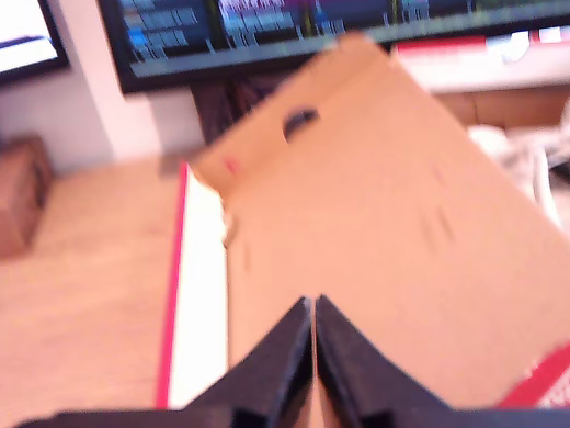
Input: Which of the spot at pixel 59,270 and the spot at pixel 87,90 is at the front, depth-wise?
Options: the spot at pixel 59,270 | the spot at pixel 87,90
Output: the spot at pixel 59,270
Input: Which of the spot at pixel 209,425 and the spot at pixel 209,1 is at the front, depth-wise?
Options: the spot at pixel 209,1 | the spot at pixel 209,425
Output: the spot at pixel 209,425
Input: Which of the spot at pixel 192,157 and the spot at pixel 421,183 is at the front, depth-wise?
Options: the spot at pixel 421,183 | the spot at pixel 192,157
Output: the spot at pixel 421,183
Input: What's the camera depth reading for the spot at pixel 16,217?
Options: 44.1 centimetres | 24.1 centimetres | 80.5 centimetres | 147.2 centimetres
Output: 44.1 centimetres
